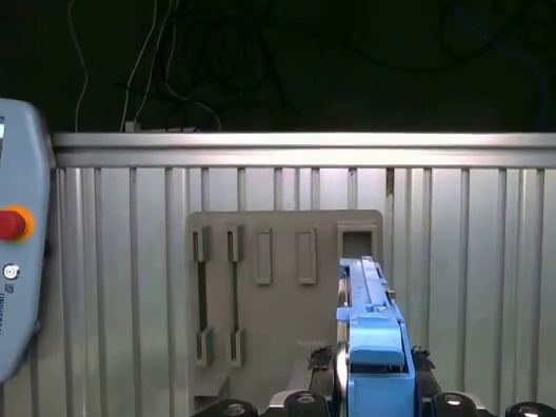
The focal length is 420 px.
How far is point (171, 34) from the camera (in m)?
1.288
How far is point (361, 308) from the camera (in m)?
0.172
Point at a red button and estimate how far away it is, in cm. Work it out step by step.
Pixel: (13, 222)
Edge pixels: (13, 211), (13, 240)
Size in pixels = 240 - 211 = 29 px
Physical size ≈ 2.9 cm
Distance from the camera = focal length × physical size / size in pixels = 420 × 2.9 / 29 = 42.0 cm
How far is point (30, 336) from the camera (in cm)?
43.1
